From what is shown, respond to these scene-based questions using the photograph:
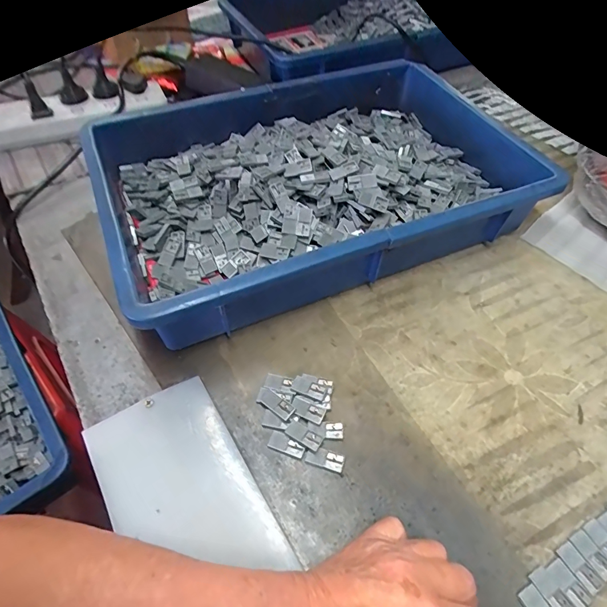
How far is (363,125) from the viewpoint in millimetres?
530

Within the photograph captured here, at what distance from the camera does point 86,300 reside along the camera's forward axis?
409 millimetres

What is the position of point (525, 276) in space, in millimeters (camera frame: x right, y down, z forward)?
(237, -29, 429)

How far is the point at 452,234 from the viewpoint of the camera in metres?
0.396

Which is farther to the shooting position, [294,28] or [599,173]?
[294,28]

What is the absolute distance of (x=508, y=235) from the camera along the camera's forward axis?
0.466 meters

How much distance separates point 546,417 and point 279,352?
9.17 inches

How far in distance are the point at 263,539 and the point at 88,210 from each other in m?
0.425

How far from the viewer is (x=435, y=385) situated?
1.151ft

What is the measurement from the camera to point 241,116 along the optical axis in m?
0.479

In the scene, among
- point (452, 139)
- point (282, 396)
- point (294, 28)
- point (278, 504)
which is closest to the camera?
point (278, 504)

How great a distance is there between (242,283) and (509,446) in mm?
249

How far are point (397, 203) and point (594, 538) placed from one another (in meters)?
0.316

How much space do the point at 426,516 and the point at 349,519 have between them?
0.055 meters

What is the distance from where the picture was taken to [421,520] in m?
0.286

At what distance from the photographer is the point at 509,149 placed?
1.451 ft

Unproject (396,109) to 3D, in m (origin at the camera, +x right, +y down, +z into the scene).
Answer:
(0.135, -0.280, 0.581)

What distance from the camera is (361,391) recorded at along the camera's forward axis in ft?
1.142

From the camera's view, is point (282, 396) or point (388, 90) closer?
point (282, 396)

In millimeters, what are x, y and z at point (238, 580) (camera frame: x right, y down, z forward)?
(-35, 148, 216)

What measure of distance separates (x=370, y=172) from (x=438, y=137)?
0.212 m

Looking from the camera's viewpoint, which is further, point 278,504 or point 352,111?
point 352,111

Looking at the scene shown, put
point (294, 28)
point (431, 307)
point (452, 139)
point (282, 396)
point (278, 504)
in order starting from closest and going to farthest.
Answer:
1. point (278, 504)
2. point (282, 396)
3. point (431, 307)
4. point (452, 139)
5. point (294, 28)
